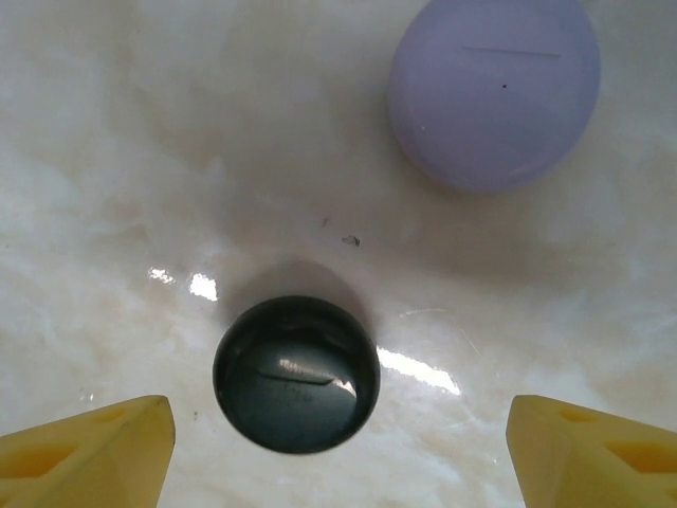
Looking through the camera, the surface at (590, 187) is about 117 mm away.
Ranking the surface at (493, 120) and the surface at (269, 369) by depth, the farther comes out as the surface at (269, 369).
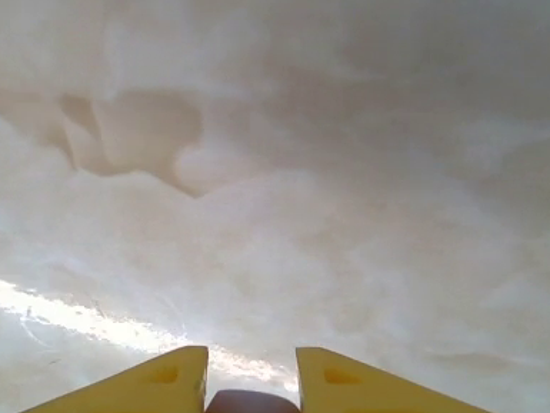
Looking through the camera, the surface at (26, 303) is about 163 mm away.
